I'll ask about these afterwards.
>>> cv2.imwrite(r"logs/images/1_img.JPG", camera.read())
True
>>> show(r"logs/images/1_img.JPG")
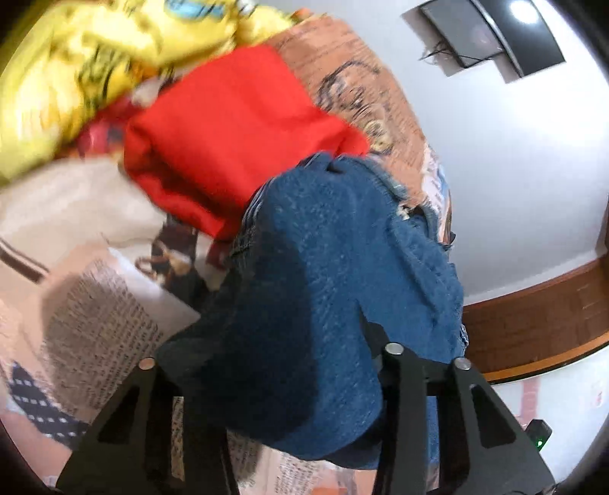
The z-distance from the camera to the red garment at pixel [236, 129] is 15 cm.
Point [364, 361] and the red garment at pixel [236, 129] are 16 cm apart.
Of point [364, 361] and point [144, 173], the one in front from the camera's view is point [364, 361].
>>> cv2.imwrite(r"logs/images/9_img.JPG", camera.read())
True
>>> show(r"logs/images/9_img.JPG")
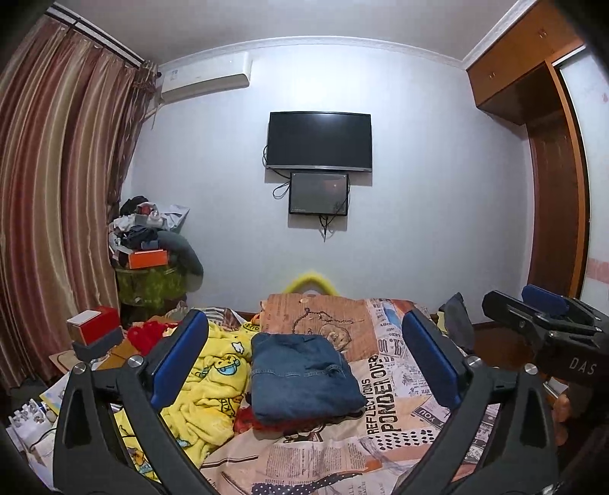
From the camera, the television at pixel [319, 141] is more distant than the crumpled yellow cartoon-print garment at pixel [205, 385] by 102 cm.
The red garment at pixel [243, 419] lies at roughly 42 cm from the camera.
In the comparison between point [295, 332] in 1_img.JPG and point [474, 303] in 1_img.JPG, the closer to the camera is point [295, 332] in 1_img.JPG.
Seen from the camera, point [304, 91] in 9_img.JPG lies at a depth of 148 cm.
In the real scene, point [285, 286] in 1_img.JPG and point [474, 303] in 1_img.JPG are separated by 235 cm, point to point.
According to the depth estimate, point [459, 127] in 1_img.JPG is 95 cm from the camera.
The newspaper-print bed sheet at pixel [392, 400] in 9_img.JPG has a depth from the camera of 42 cm.
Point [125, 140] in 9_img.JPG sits 137 cm from the camera.
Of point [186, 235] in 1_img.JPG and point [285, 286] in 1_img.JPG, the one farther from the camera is point [186, 235] in 1_img.JPG.
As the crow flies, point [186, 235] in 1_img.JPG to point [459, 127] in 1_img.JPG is 138 cm.
